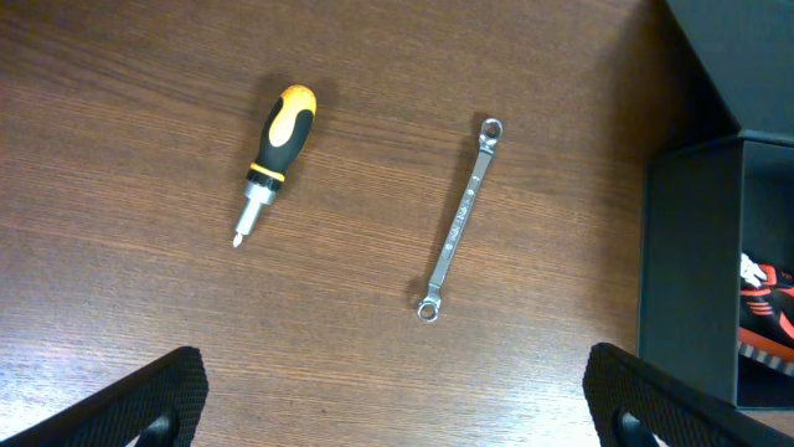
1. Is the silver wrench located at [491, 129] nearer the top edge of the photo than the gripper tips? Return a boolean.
True
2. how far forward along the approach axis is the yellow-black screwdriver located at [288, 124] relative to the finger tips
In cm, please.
20.0
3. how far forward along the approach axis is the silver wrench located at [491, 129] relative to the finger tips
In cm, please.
25.6
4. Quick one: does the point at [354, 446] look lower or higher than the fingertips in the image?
Lower
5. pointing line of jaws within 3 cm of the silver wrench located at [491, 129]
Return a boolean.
False
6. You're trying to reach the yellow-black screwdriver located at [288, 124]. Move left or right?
left
